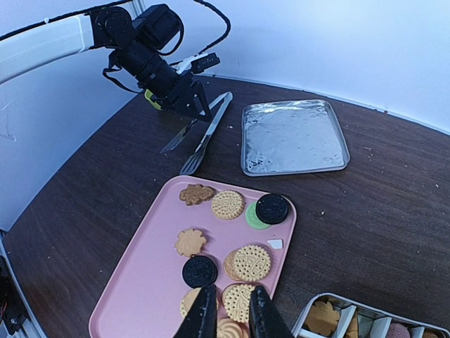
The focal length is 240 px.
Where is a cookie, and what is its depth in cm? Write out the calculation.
Location: (250, 262)
Edge pixels: (233, 263), (270, 263)
Size in the image = 270 − 233 = 37 px
Actual size ≈ 4.5 cm
Distance = focal length × actual size ÷ size in the image = 240 × 4.5 ÷ 37 = 29.2 cm
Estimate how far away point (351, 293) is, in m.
0.241
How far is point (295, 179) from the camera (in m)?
0.371
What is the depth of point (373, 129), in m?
0.408
